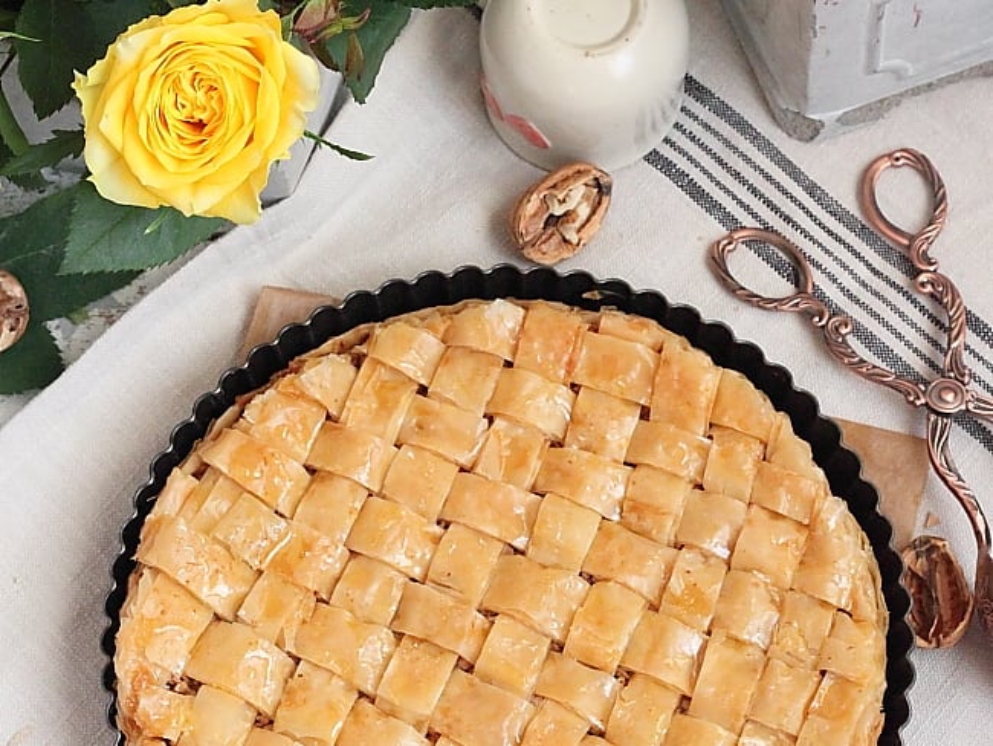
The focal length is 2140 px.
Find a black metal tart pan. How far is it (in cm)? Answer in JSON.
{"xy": [572, 295], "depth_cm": 72.9}
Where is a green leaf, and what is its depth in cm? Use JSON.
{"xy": [129, 234], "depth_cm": 65.6}
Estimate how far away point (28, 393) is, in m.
0.768
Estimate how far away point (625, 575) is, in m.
0.672
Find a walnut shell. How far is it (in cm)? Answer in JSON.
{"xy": [935, 592], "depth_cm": 71.2}
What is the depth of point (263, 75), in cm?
59.8
